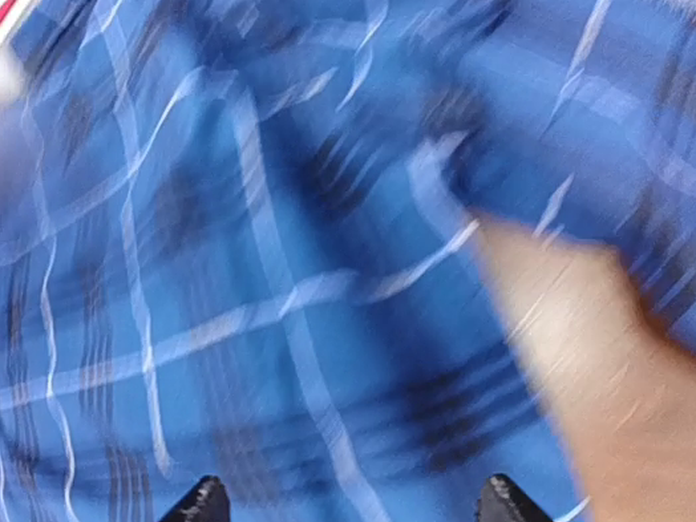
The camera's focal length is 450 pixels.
Query: please estimate depth for the point at 75,270
Use centimetres.
Result: 27.1 cm
Query: How far off is the point at 644,278 from the point at 437,203 in centimetres?
Result: 9.9 cm
Query: Kindly provide the distance between the point at 659,112 and the point at 593,64. Use centimetres.
Result: 4.0 cm
